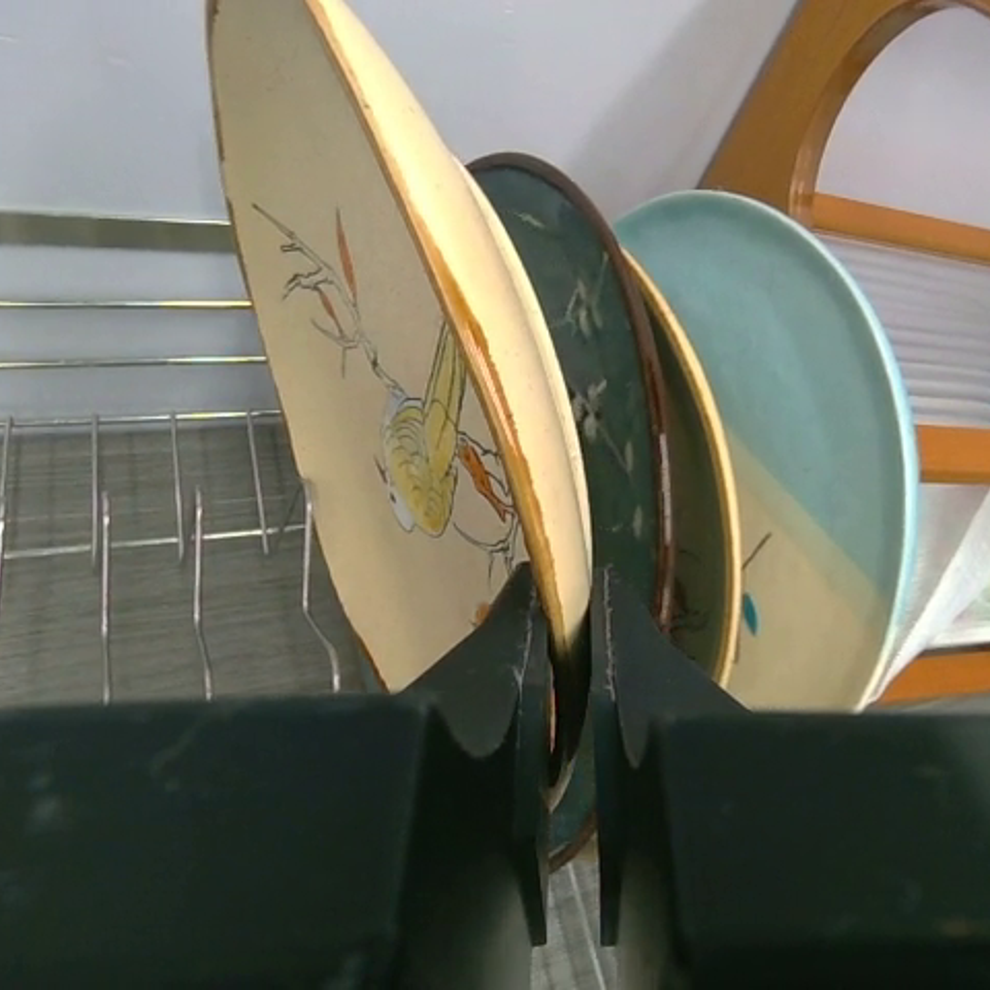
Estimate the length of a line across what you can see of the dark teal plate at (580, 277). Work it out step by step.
Real size ≈ 12.2 cm
Edge pixels: (532, 158), (671, 600)
Size in pixels = √((671 - 532)² + (600 - 158)²) = 463 px
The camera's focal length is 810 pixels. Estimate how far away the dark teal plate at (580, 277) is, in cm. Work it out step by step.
Distance = focal length × real size / size in pixels = 810 × 12.2 / 463 = 21.3 cm
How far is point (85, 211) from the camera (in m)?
0.27
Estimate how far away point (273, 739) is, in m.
0.03
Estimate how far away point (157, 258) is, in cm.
28.9
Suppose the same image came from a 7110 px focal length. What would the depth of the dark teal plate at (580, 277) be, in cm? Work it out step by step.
Distance = focal length × real size / size in pixels = 7110 × 12.2 / 463 = 187.3 cm
